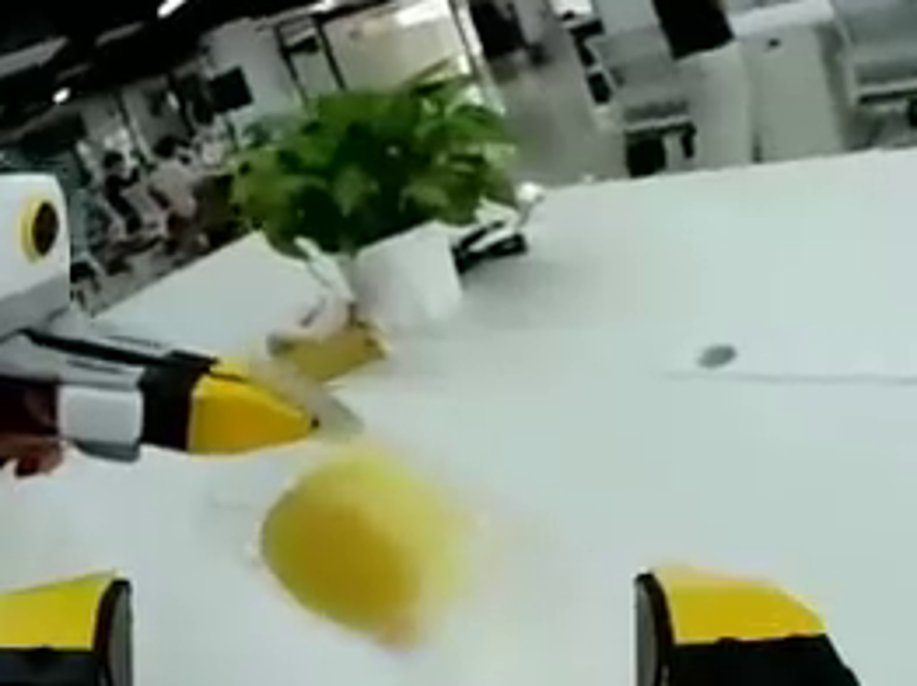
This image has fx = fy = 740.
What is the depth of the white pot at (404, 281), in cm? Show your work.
Real span: about 13.8 cm
Edges: (354, 300), (453, 266)
Span in pixels = sqrt((453 - 354)^2 + (300 - 266)^2) = 105 px
Depth = focal length * real span / span in pixels = 740 * 13.8 / 105 = 97.3 cm
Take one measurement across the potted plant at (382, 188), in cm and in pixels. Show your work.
Real span: about 28.0 cm
Edges: (331, 255), (461, 86)
Span in pixels = sqrt((461 - 331)^2 + (255 - 86)^2) = 213 px
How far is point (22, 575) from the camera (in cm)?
66.0
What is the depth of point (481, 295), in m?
1.005
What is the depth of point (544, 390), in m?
0.689
